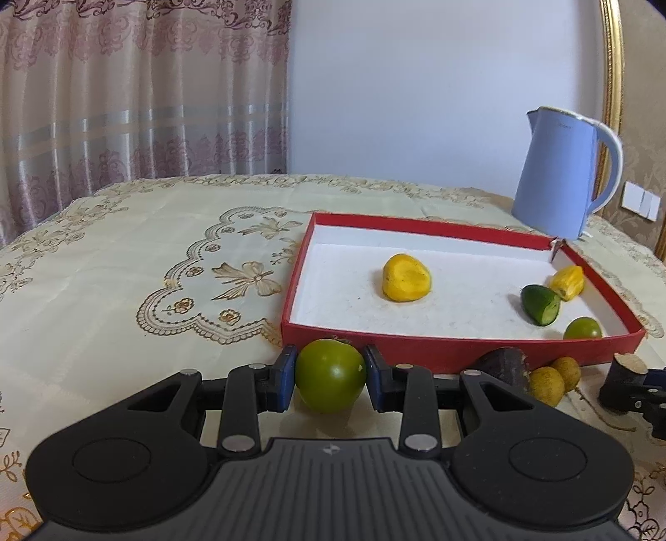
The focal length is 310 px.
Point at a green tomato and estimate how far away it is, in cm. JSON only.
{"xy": [330, 381], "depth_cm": 12.2}
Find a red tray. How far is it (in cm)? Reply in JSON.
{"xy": [416, 354], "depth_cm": 17.1}
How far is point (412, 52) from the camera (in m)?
0.939
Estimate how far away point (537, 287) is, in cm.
23.6
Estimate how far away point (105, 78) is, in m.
0.546
